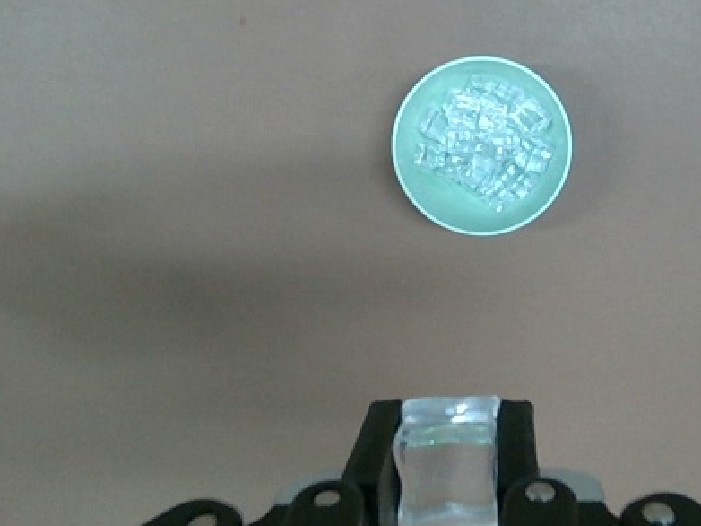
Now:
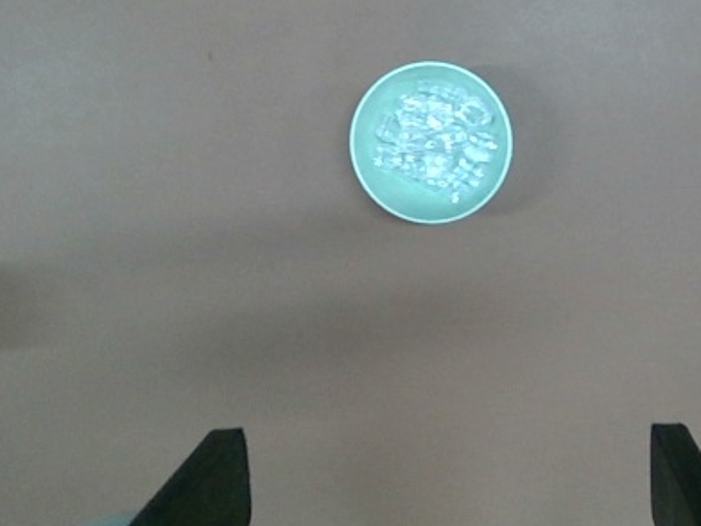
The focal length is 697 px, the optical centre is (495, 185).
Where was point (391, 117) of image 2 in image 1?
[439, 112]
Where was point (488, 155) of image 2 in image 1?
[540, 164]
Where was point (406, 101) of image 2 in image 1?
[457, 96]
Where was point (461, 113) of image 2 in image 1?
[516, 116]
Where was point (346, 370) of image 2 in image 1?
[358, 377]
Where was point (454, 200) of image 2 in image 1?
[497, 209]
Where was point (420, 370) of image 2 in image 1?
[438, 385]
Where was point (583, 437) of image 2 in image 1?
[604, 471]
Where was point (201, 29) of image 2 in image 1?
out of view
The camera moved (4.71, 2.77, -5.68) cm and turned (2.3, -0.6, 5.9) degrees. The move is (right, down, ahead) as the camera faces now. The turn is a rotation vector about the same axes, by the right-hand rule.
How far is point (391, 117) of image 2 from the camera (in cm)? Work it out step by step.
Same point in image 1: (439, 112)
Lens distortion: small
With the camera's turn undone = (439, 112) rotated by (-2.3, 0.6, -5.9) degrees = (441, 146)
Shift in x = 441 - 391 = 50 px
Pixels from centre = 441 - 495 = -54 px
Depth = (focal length * move right - pixels from centre * move ahead) / shift = (697 * 4.71 - (-54) * (-5.68)) / 50 = (3282.87 - 306.72) / 50 = 2976.15 / 50 = 59.5 cm
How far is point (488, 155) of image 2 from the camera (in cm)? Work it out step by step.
Same point in image 1: (540, 164)
Lens distortion: small
With the camera's turn undone = (540, 164) rotated by (-2.3, 0.6, -5.9) degrees = (546, 187)
Shift in x = 546 - 488 = 58 px
Pixels from centre = 546 - 495 = 51 px
Depth = (focal length * move right - pixels from centre * move ahead) / shift = (697 * 4.71 - 51 * (-5.68)) / 58 = (3282.87 - (-289.68)) / 58 = 3572.55 / 58 = 61.6 cm
